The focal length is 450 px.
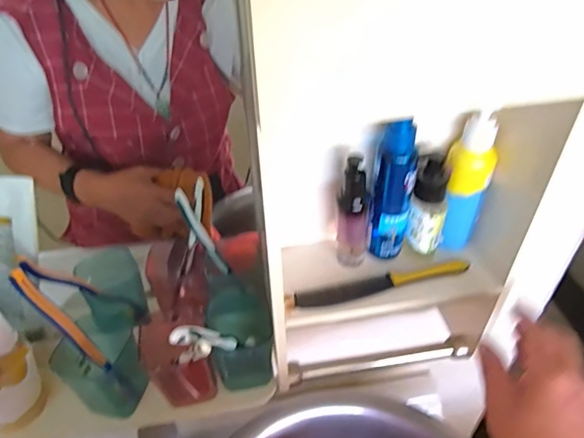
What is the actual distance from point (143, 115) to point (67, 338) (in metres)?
0.38

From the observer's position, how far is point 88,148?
2.442ft

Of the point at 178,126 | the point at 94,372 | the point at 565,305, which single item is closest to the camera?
the point at 94,372

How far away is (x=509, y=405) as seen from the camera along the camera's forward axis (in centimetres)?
33.5

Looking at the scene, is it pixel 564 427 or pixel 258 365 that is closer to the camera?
pixel 564 427

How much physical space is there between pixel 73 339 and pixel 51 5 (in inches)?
18.69

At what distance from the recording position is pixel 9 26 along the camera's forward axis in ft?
2.07

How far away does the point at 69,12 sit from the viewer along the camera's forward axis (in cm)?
65.9

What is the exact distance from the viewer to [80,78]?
68.2 centimetres

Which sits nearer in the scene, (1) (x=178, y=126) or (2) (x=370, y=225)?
(2) (x=370, y=225)

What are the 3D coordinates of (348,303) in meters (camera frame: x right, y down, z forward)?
(0.053, 0.080, 0.431)

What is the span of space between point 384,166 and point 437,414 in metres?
0.48

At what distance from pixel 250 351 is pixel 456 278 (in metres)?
0.24

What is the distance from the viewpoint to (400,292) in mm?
438

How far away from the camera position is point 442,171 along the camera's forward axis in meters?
0.41

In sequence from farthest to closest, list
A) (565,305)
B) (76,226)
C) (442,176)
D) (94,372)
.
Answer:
(565,305)
(76,226)
(94,372)
(442,176)

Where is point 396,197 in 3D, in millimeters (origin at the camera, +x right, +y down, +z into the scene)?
(96, -20, 419)

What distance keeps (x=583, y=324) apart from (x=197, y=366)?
1727 mm

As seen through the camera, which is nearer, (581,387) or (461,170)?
(581,387)

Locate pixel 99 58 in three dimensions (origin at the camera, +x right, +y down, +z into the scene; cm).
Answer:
(-28.8, -24.0, 67.8)

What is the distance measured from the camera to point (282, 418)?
61.6 cm

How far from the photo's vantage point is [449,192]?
0.43 meters

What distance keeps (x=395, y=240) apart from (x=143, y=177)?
0.45 metres
